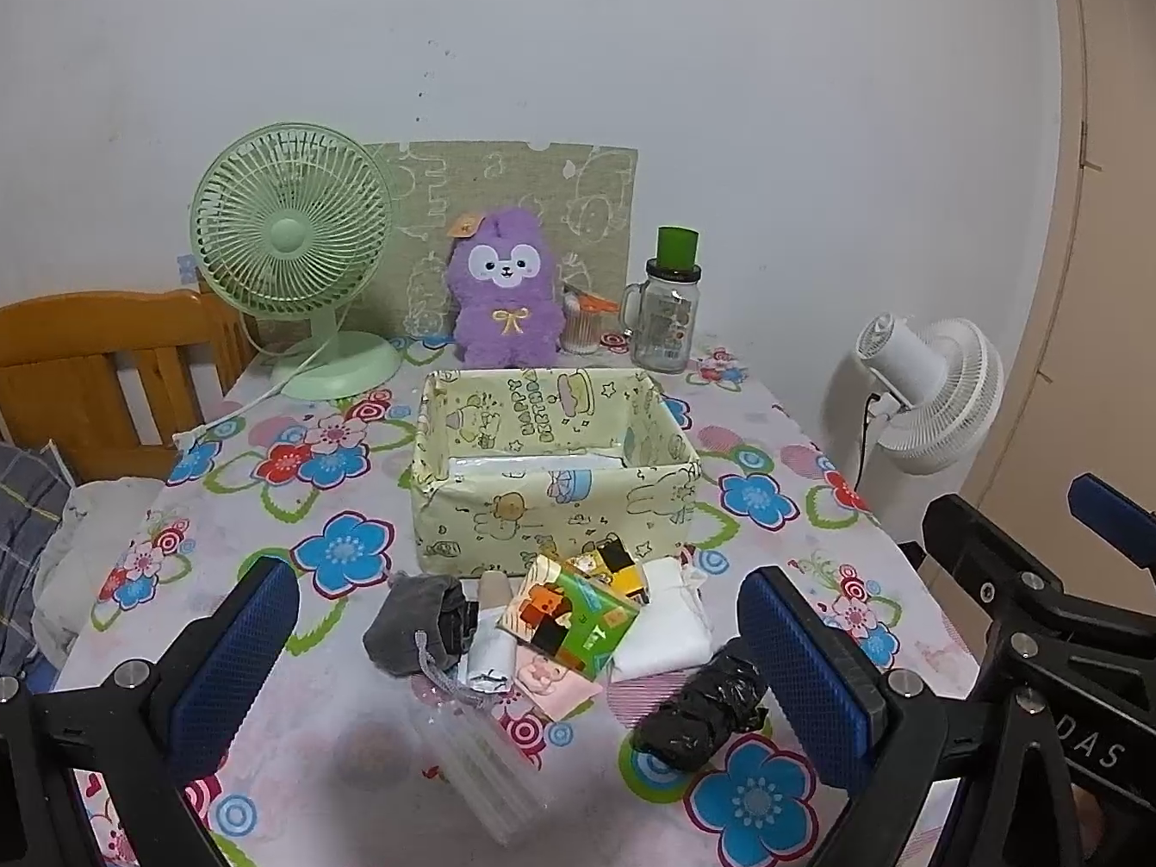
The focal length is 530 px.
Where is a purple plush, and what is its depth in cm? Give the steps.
Position in the image: (501, 272)
Opposite edges: (455, 296), (552, 284)
Size in the image = √((552 - 455)² + (296 - 284)²) = 98 px
Actual size ≈ 12.6 cm
Distance from the camera = focal length × actual size / size in the image = 530 × 12.6 / 98 = 68.1 cm
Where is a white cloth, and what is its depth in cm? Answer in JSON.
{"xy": [104, 514], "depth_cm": 52.9}
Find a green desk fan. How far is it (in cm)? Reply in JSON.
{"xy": [291, 221], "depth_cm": 46.1}
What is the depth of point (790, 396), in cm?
89.9
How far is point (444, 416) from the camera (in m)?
0.470
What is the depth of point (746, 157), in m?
0.681
